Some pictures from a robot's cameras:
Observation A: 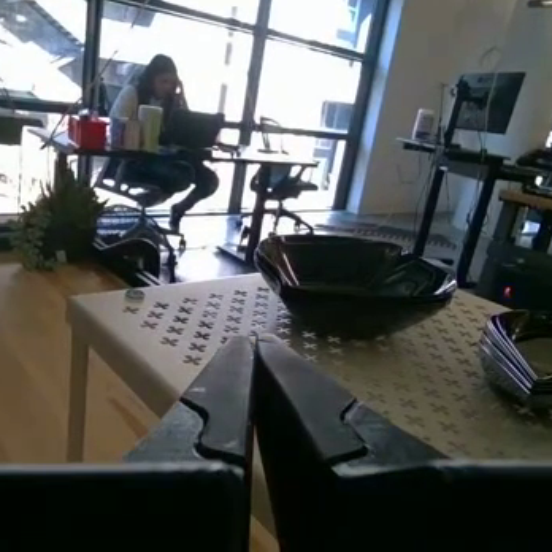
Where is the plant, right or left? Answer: left
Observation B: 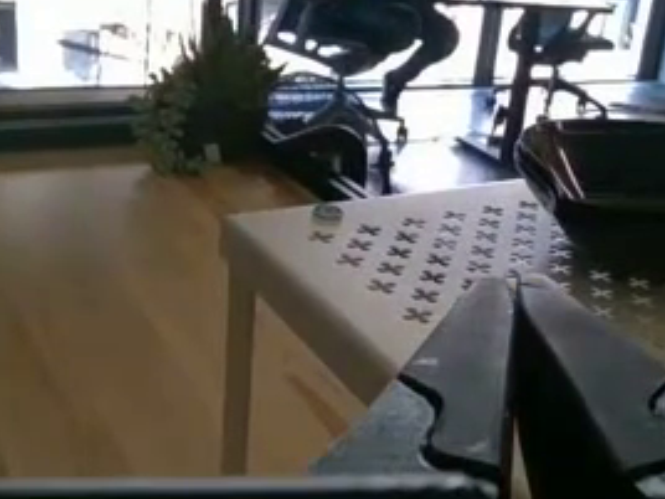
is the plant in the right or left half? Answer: left
